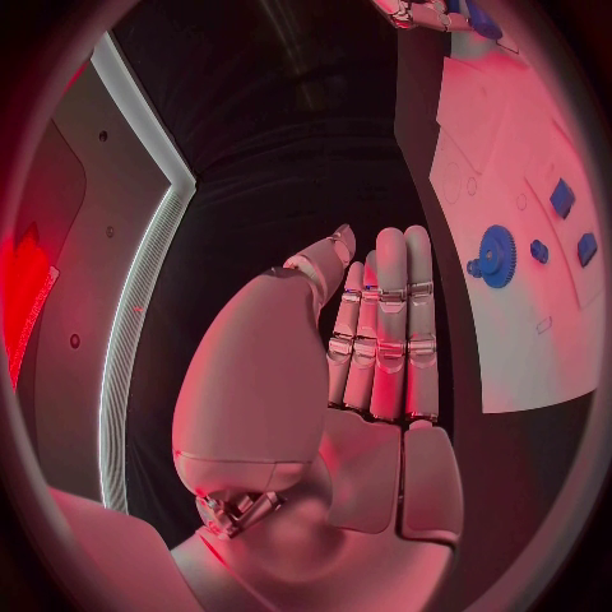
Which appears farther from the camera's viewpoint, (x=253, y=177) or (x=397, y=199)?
(x=253, y=177)

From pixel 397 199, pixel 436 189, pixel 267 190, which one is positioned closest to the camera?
pixel 436 189

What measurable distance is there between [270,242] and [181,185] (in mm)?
1330

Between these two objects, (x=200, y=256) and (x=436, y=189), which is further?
(x=200, y=256)

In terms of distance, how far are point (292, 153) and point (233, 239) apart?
0.643m

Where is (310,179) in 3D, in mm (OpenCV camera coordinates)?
(14, -613, 929)

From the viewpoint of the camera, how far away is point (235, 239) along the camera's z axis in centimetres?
95.7

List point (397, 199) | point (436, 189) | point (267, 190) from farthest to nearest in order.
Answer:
point (267, 190), point (397, 199), point (436, 189)

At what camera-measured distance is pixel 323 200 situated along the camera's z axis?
85.7 centimetres

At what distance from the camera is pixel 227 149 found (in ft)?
3.989

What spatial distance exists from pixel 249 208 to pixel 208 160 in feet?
3.057

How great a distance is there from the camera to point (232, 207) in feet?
3.477

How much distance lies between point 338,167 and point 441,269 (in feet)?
2.826

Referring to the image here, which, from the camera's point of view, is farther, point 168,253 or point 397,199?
point 168,253

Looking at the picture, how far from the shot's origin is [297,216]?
2.864 ft

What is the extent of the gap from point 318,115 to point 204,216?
1.045 meters

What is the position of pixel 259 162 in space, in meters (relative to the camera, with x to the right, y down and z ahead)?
(-0.372, -0.888, 1.123)

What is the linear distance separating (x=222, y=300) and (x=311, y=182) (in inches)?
28.82

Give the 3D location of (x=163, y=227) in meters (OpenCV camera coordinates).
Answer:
(-1.279, -0.565, 1.157)

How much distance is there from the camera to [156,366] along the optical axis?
0.888 m

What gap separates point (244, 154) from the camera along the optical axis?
1.213m

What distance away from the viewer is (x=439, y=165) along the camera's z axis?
9.42 inches

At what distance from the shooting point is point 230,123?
3.438 ft
